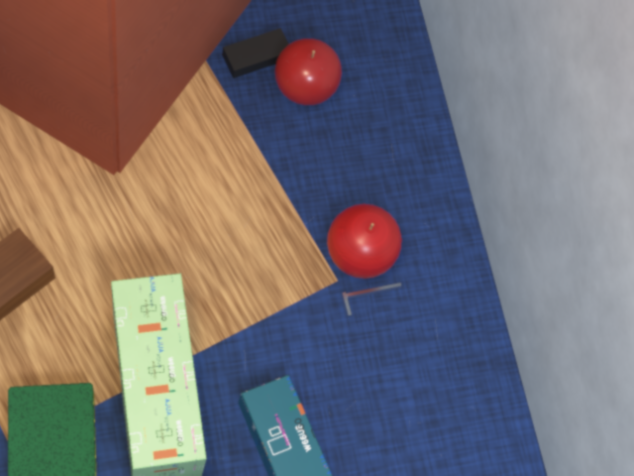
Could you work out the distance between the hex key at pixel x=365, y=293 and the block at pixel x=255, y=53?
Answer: approx. 26.5 centimetres
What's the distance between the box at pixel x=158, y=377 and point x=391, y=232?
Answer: approx. 25.9 centimetres
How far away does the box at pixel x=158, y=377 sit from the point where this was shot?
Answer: approx. 100.1 centimetres
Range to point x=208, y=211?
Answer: approx. 116.3 centimetres
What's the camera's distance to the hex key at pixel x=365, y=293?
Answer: approx. 115.1 centimetres
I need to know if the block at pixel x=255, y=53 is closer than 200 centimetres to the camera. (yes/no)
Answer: yes
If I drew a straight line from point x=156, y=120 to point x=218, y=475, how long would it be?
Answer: approx. 34.3 centimetres
